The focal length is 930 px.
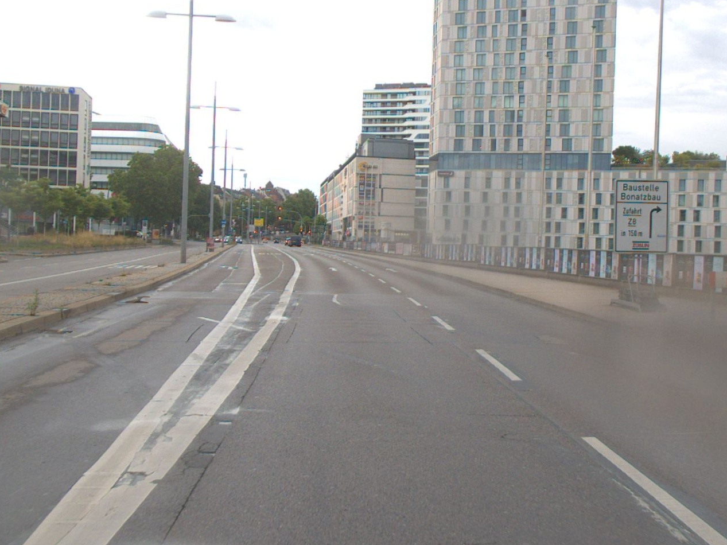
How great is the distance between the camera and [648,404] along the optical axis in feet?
29.1

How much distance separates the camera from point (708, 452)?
22.3 ft

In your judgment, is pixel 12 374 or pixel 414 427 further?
pixel 12 374

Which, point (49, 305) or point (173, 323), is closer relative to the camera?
point (173, 323)

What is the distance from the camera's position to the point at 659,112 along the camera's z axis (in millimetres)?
27968

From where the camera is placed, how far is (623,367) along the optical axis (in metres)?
11.4

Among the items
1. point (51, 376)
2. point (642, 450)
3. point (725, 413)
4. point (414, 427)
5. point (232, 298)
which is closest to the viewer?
point (642, 450)

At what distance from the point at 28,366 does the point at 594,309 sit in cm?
1261

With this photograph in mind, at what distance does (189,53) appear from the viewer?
48.2m

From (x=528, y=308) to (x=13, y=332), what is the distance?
11893mm

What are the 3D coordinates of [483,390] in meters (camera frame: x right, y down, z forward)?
(1.25, 1.17, 9.69)

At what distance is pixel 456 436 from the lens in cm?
737

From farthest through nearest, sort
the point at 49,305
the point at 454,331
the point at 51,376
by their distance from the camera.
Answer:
the point at 49,305 → the point at 454,331 → the point at 51,376

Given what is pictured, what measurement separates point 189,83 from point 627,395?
1654 inches

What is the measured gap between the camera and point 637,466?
6433 millimetres

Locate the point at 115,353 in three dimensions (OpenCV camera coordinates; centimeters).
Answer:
(-324, 101, 1220)

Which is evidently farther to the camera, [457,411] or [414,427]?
[457,411]

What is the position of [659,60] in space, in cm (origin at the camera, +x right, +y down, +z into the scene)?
(901, -616, 2794)

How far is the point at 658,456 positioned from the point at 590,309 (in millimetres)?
13375

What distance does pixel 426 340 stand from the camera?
14.4 metres

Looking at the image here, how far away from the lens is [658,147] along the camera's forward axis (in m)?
28.0

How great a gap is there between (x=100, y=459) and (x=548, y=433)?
3470 millimetres

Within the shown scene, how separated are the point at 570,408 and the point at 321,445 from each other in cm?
267
